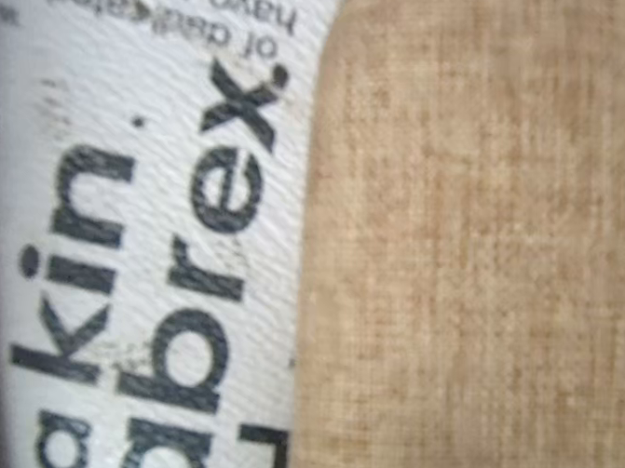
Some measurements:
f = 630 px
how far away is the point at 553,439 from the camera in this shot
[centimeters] approx. 5.8 centimeters
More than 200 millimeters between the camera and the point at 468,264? no
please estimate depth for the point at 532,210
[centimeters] approx. 6.1 centimeters
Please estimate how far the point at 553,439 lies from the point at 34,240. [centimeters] approx. 6.9 centimeters
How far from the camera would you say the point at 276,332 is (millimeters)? approx. 87 millimeters
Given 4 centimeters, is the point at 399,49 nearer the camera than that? no
